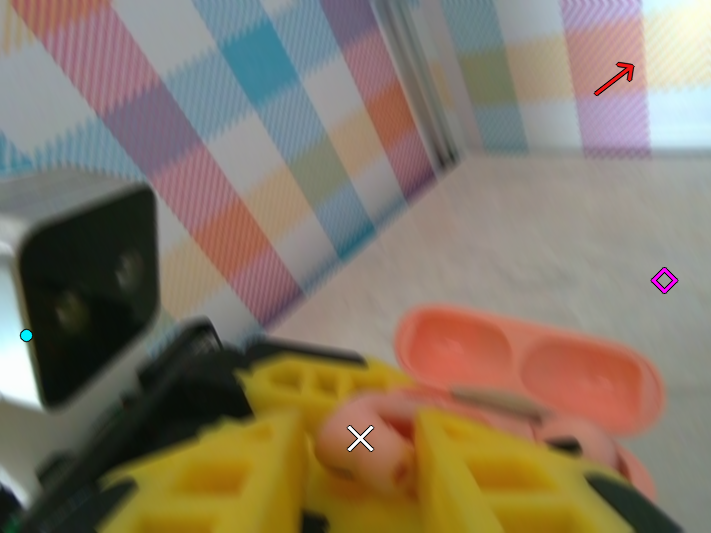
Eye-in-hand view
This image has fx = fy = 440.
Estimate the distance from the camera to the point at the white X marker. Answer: 0.08 m.
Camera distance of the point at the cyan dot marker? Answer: That's 0.08 m.
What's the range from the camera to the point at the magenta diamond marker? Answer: It's about 0.40 m away.
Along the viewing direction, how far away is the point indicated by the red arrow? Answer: 0.52 m, roughly.
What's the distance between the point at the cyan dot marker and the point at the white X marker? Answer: About 0.07 m.
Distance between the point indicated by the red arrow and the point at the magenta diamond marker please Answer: Roughly 0.28 m in a straight line.
